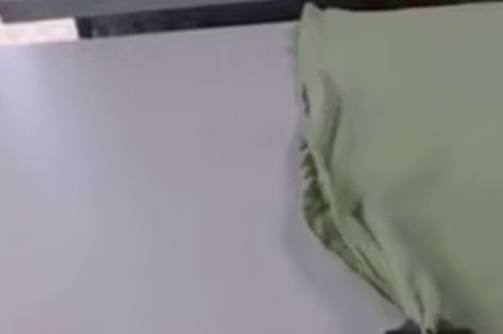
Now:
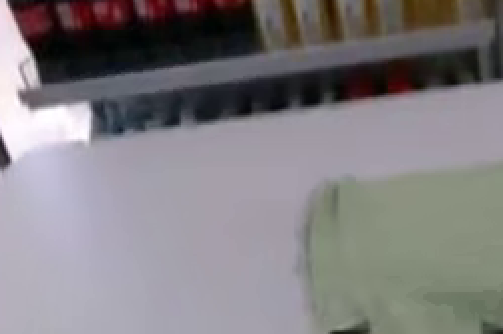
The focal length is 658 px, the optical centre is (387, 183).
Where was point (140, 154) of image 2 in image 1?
[111, 60]
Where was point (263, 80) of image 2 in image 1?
[267, 3]
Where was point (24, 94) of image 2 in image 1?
out of view
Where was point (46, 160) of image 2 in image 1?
out of view
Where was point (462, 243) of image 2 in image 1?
out of view
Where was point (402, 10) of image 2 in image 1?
out of view
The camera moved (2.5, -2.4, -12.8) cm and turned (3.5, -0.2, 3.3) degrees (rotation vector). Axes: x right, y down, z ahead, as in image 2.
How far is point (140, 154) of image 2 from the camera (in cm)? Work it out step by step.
Same point in image 1: (111, 60)
Lens distortion: small
With the camera's turn undone = (111, 60) rotated by (-3.5, 0.2, -3.3) degrees = (111, 117)
Parallax in y = 117 - 154 = -37 px
Pixels from centre = 117 - 183 = -66 px
Depth = (focal length * move down - pixels from centre * move ahead) / parallax = (658 * (-2.4) - (-66) * (-12.8)) / (-37) = (-1579.2 - 844.8) / (-37) = -2424 / (-37) = 65.5 cm
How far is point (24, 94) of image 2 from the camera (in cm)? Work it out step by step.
Same point in image 1: out of view, so can't triangulate
Depth ~ 122.7 cm
